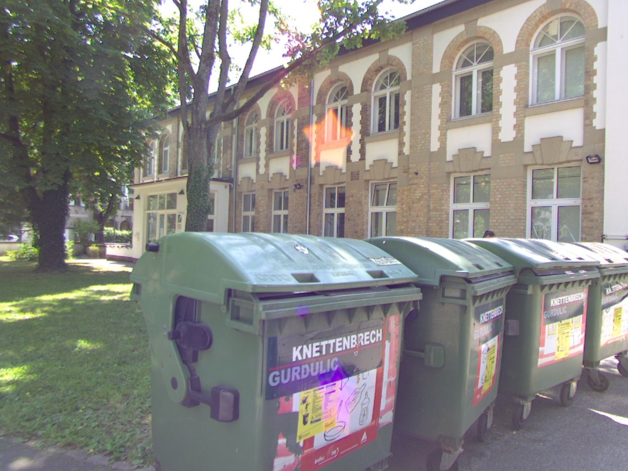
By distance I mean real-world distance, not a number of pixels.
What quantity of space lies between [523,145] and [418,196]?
3.04 meters

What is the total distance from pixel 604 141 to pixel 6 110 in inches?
581

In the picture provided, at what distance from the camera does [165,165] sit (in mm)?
26341

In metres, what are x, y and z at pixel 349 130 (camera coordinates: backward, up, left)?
(-15.83, 3.34, -1.16)

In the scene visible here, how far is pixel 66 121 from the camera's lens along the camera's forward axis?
524 inches

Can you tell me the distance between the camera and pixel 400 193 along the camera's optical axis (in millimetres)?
14265

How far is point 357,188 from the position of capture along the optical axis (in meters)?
15.5

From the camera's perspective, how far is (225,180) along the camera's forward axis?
788 inches

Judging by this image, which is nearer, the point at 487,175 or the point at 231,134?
the point at 487,175

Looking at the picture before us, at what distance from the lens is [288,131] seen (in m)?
18.7

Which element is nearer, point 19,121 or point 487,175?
point 487,175

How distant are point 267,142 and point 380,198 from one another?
223 inches

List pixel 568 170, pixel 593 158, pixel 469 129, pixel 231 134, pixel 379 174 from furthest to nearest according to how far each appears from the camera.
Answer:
pixel 231 134, pixel 379 174, pixel 469 129, pixel 568 170, pixel 593 158

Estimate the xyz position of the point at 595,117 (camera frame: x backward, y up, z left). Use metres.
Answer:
(-10.63, 2.49, -6.13)

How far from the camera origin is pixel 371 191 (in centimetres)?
1557

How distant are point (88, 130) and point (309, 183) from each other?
291 inches

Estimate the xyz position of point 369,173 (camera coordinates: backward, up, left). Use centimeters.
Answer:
(-1518, 191, -176)

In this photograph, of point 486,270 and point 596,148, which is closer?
point 486,270

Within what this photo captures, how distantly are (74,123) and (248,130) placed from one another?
8.40 metres

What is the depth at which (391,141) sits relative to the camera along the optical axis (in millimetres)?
14645

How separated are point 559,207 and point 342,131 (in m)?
7.69

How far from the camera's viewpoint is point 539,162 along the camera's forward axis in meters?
11.7

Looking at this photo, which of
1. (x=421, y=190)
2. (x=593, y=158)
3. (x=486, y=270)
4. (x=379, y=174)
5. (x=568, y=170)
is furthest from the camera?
(x=379, y=174)
